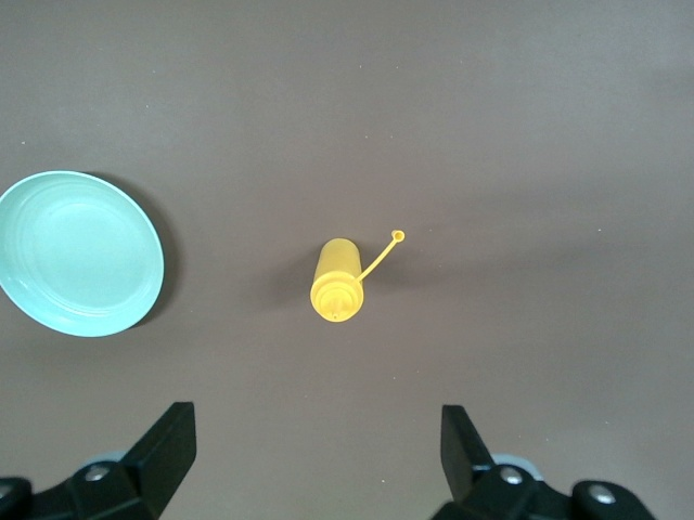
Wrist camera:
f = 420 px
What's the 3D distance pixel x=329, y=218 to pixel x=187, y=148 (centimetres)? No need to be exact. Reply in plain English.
~18 cm
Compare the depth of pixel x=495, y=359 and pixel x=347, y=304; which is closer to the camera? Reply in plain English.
Pixel x=347, y=304 is closer to the camera.
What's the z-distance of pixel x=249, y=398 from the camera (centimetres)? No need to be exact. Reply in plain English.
Somewhere near 56 cm.
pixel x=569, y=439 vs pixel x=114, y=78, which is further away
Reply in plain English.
That's pixel x=569, y=439.
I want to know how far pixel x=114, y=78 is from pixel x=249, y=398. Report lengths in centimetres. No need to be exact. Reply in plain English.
Best guess: 42 cm.
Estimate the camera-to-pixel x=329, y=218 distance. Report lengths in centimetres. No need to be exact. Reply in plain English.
I'd estimate 50 cm.
